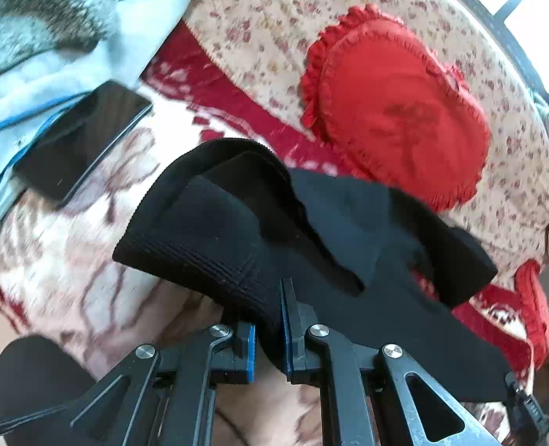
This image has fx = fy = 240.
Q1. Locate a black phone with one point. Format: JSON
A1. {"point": [82, 145]}

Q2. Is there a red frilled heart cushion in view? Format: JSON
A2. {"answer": true}

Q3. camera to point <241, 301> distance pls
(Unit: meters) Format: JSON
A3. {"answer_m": 0.089}

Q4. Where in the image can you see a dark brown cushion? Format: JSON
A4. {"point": null}

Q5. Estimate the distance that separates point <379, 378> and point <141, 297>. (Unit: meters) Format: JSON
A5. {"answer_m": 0.148}

